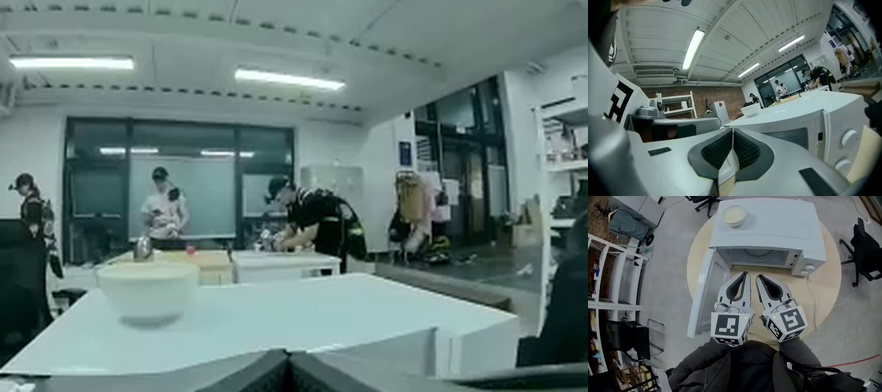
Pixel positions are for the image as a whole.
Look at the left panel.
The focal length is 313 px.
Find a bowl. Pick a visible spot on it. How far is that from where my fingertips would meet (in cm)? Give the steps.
Where the fingertips would meet: at (305, 345), depth ~ 11.0 cm
Bowl: at (149, 282), depth ~ 27.0 cm
Ahead = object depth - fingertip depth = 27.0 - 11.0 = 16.0 cm
Right of the fingertips ~ -13.2 cm
Down from the fingertips ~ 2.2 cm
Total distance = sqrt(ahead**2 + right**2 + down**2) = sqrt(16.0**2 + (-13.2)**2 + 2.2**2) = 20.9 cm
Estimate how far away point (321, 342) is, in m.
0.246
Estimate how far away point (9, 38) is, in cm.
234.0
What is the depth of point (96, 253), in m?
4.031
